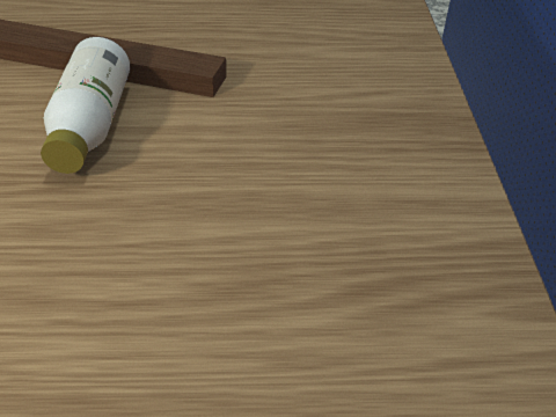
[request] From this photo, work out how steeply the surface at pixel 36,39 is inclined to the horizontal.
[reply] roughly 1°
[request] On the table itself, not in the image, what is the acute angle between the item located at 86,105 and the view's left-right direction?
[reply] roughly 88°
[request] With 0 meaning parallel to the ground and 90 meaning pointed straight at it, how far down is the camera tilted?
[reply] roughly 43°
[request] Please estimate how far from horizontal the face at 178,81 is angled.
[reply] roughly 90°
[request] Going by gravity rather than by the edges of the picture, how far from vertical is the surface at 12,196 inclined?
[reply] roughly 90°
